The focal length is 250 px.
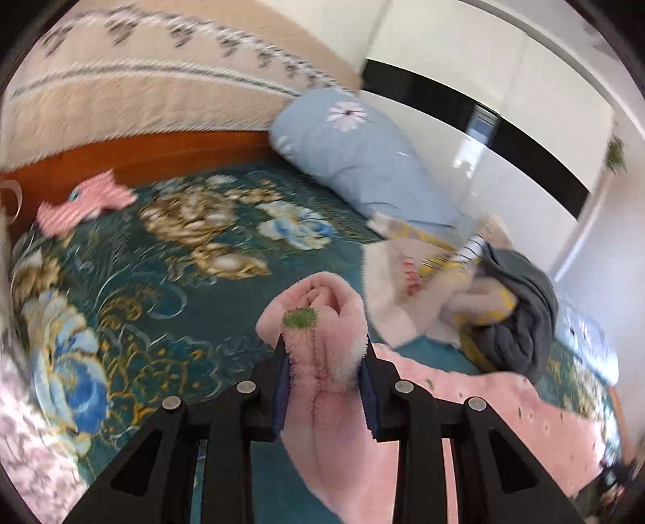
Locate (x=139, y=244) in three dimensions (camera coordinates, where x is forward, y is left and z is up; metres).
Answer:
(0.323, 0.296, 0.054)

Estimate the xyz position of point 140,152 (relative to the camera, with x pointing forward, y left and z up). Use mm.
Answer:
(441, 455, 315)

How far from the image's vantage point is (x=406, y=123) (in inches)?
53.99

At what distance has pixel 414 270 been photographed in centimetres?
41.4

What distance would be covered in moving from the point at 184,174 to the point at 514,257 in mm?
806

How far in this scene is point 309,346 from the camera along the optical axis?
107mm

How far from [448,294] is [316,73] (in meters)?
1.16

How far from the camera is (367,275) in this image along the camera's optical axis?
1.398 feet

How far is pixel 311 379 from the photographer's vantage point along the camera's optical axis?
0.10 m

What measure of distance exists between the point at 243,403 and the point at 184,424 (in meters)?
0.02

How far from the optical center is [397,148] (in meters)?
0.73

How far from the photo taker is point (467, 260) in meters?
0.35

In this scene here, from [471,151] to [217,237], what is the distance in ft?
5.29

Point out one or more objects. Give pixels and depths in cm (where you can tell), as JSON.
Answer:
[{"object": "headboard", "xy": [121, 157]}, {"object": "light blue quilt roll", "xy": [363, 161], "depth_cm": 68.3}, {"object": "fluffy pink garment", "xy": [323, 355]}, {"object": "pink cloth", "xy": [504, 411]}]

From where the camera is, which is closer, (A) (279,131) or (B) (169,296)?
(B) (169,296)

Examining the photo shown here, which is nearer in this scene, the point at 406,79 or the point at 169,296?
the point at 169,296

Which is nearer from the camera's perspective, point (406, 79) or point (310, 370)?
point (310, 370)

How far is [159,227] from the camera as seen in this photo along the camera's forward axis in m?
0.37
